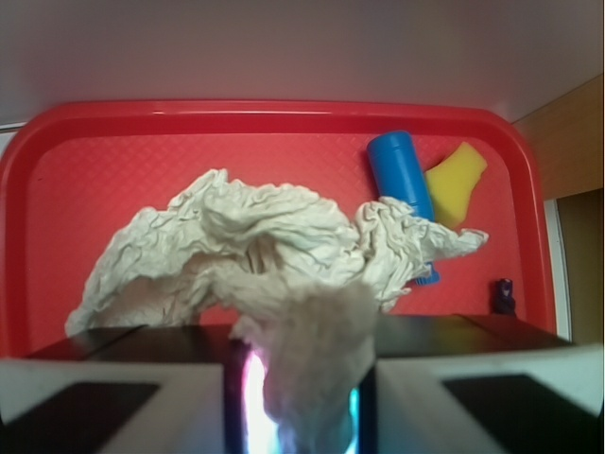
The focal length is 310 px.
Is the red tray @ (189, 117) less than 40 centimeters out from the lens?
Yep.
How far away from the viewer does the point at (311, 86) sit? Reply in plain English.
The point at (311, 86) sits about 21.1 centimeters away.
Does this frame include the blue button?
Nope.
